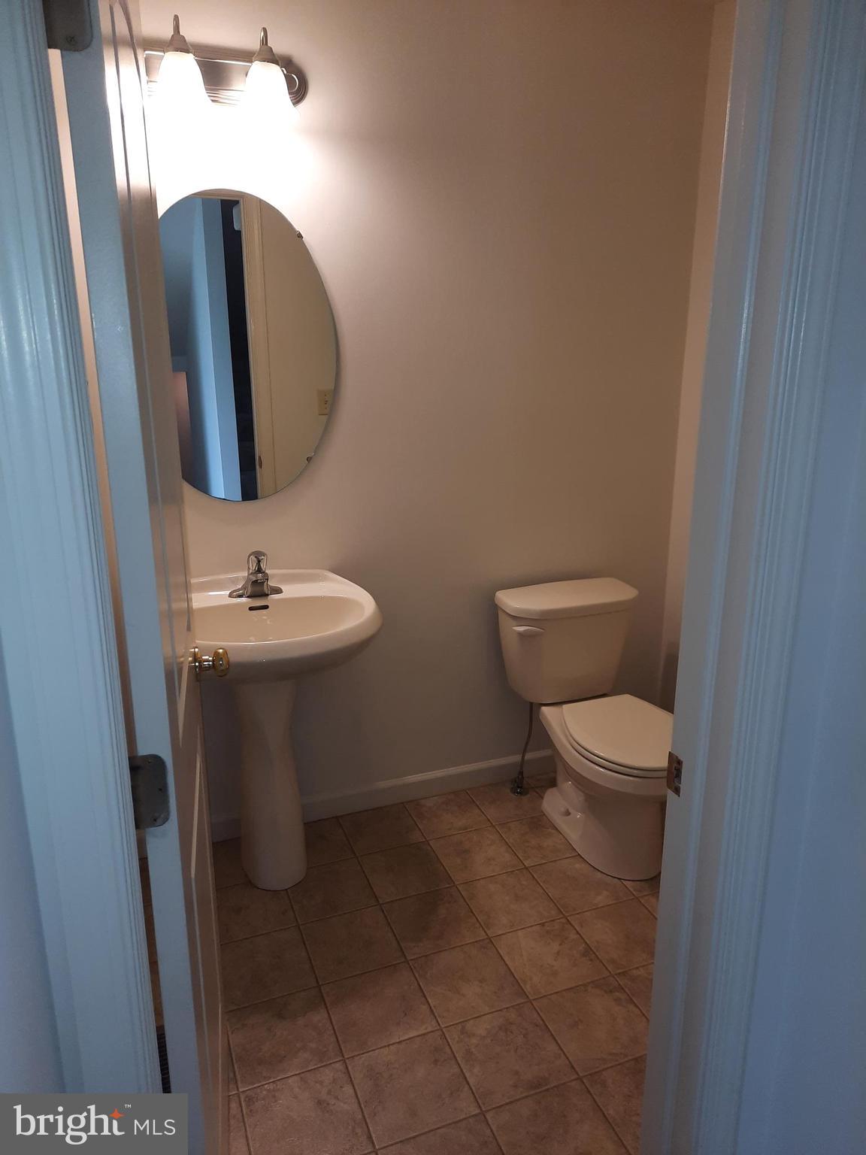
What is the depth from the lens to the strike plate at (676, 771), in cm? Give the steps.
Opposite edges: (676, 754), (673, 793)
Actual size across the line of sight ≈ 5.6 cm
Apparent size = √((676 − 673)² + (793 − 754)²) = 39 px
Focal length ≈ 830 px
Distance = focal length × actual size / apparent size = 830 × 5.6 / 39 = 119.2 cm
